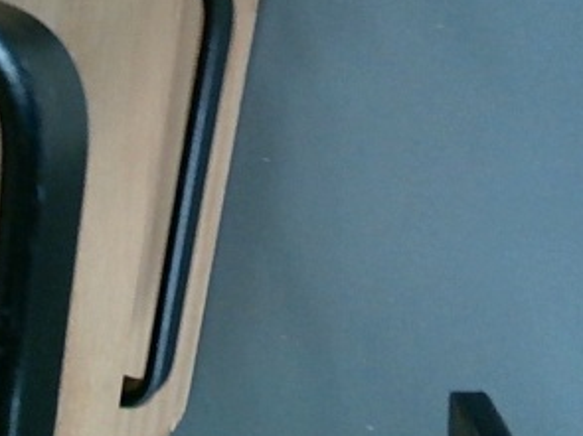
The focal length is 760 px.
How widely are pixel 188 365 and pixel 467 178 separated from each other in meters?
0.19

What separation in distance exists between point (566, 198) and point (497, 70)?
0.223ft

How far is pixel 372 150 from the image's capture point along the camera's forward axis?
1.250 feet

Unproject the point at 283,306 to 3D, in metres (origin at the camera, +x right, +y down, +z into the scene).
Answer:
(-0.005, 0.048, 0.423)

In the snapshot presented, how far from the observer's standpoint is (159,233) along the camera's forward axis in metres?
0.28

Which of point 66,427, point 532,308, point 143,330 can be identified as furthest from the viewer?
point 532,308

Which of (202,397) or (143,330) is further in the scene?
(202,397)

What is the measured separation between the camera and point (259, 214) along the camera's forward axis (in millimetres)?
411

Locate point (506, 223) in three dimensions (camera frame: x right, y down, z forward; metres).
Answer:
(0.103, 0.002, 0.371)

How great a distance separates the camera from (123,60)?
0.21 metres

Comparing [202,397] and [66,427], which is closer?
[66,427]

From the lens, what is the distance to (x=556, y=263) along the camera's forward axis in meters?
0.37

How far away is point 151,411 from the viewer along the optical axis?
389 millimetres

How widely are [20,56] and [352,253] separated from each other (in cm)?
30.6

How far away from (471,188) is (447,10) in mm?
86

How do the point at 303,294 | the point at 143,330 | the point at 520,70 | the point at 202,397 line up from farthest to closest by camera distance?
the point at 202,397, the point at 303,294, the point at 520,70, the point at 143,330

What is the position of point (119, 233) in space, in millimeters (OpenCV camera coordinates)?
(-54, 5, 239)

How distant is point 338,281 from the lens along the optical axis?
40.8 cm

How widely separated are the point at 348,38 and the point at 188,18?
0.404 ft

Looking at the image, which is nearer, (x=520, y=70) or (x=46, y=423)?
(x=46, y=423)

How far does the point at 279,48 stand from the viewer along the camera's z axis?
380mm

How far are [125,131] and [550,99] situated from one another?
0.682 feet

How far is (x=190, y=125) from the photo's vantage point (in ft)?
0.85
